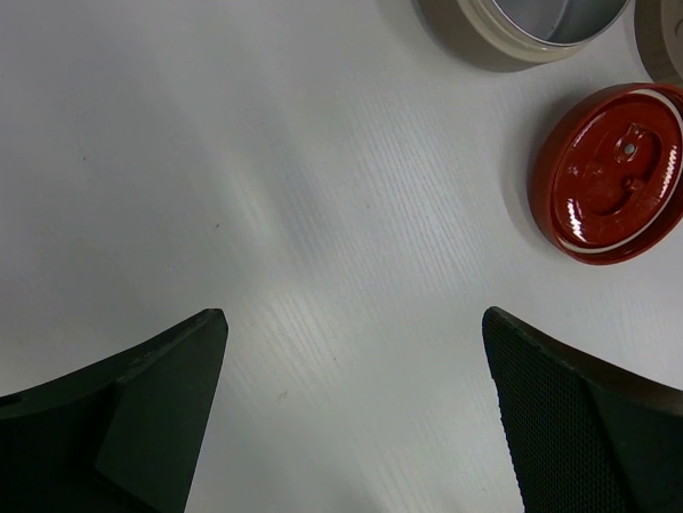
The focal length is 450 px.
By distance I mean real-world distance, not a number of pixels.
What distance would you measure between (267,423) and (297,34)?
0.221 m

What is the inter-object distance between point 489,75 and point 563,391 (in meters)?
0.236

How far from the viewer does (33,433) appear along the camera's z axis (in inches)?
2.49

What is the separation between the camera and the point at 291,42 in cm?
23.8

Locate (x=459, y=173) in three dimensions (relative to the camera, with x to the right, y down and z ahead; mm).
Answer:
(74, -52, 278)

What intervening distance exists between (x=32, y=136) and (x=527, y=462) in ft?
0.795

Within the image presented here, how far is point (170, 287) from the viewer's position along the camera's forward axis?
0.239m

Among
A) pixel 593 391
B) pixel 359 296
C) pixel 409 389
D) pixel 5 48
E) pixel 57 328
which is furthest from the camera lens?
pixel 409 389

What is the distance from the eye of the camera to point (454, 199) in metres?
0.280

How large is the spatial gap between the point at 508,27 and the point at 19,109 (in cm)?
23.5

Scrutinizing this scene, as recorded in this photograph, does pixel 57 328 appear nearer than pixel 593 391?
No

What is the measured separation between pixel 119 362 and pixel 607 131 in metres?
0.296

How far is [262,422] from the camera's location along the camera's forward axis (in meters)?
0.265

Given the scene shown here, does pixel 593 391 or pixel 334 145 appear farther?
pixel 334 145

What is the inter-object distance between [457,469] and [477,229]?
17.1cm

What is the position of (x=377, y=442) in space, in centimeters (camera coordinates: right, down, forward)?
(2.4, 12.3, 29.1)

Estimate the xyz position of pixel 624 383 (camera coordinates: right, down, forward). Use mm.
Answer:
(53, 24, 82)

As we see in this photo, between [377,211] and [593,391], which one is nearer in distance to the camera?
[593,391]

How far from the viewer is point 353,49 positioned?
248 millimetres

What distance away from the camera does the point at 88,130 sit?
8.54 inches

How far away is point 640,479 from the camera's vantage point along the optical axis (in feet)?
0.213

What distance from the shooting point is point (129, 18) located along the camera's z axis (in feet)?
0.704

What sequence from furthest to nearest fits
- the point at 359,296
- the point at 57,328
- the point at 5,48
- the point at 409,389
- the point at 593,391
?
1. the point at 409,389
2. the point at 359,296
3. the point at 57,328
4. the point at 5,48
5. the point at 593,391
